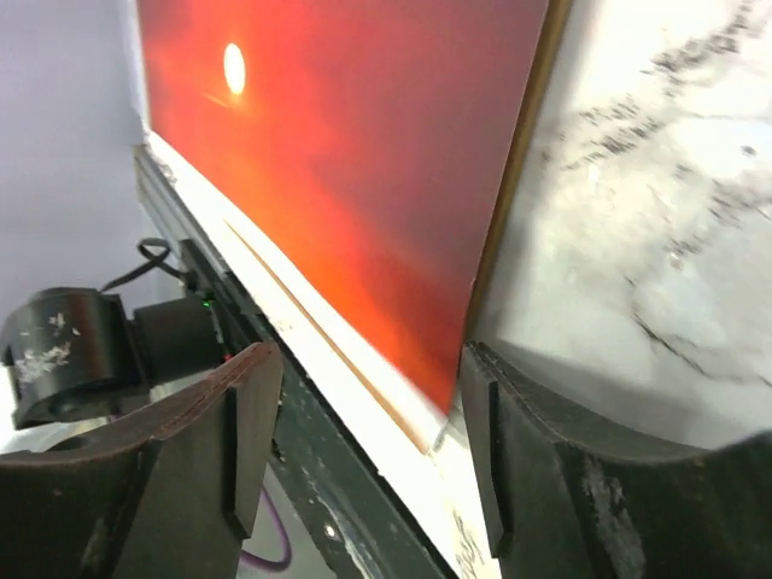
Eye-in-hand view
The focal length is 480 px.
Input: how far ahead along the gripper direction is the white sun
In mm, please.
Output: 172
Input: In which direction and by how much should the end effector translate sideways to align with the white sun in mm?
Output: left: 75
